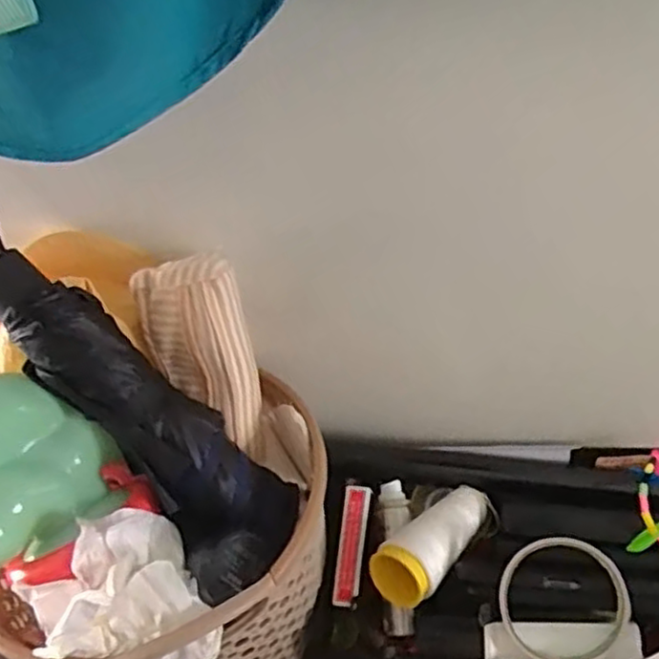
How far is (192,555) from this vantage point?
1.436 feet

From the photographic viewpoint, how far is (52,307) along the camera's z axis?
1.398ft

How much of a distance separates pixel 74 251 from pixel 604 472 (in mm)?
439

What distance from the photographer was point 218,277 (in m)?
0.46

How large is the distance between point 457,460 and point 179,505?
0.23 metres

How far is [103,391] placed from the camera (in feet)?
1.43

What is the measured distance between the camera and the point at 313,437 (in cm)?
47.8

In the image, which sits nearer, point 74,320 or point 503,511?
point 74,320

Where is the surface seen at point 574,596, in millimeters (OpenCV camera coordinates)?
(171, 187, 464)

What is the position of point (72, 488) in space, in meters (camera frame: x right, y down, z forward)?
(-0.165, 0.103, 0.449)

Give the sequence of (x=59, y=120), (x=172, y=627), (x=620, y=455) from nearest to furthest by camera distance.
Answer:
(x=59, y=120) → (x=172, y=627) → (x=620, y=455)

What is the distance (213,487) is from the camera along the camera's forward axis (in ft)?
1.46

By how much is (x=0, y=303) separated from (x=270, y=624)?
0.868 ft

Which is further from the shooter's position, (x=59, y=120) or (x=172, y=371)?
(x=172, y=371)

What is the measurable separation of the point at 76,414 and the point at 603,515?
1.278 feet

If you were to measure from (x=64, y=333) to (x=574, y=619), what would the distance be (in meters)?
0.39

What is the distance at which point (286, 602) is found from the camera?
0.45m

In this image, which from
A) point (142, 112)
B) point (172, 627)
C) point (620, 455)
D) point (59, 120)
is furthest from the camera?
point (620, 455)

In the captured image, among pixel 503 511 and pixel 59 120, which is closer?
pixel 59 120

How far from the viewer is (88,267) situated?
493mm

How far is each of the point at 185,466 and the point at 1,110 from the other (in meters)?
0.23

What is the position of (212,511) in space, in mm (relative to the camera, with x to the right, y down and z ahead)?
(-75, 118, 444)

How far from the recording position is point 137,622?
38.7 cm
